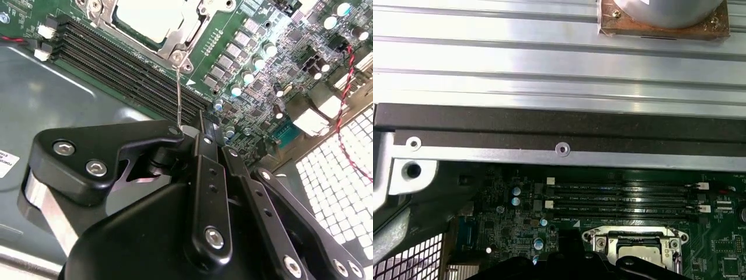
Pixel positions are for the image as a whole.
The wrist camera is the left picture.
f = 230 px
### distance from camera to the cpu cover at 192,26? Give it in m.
0.167 m

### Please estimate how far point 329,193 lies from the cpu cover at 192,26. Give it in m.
0.151 m

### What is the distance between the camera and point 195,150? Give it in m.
0.109 m

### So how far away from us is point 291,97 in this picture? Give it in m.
0.198 m

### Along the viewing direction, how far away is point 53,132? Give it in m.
0.076 m

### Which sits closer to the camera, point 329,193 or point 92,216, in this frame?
point 92,216

